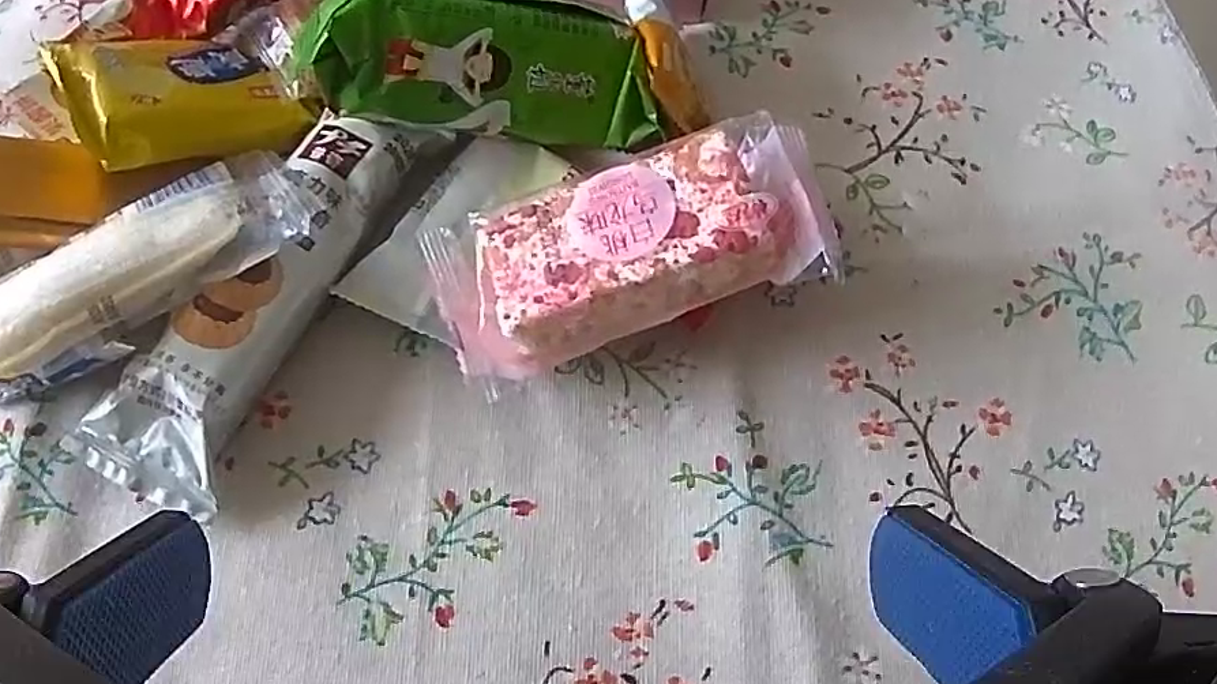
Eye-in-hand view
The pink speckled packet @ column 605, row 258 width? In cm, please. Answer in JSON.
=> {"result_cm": 4.1}
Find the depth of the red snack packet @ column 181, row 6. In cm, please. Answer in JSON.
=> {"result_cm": 32.2}
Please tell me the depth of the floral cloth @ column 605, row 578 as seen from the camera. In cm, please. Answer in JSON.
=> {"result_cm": 23.9}
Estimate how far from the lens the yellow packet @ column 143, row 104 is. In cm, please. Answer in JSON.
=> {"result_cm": 27.7}
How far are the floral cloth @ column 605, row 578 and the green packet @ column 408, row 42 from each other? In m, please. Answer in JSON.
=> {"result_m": 0.148}
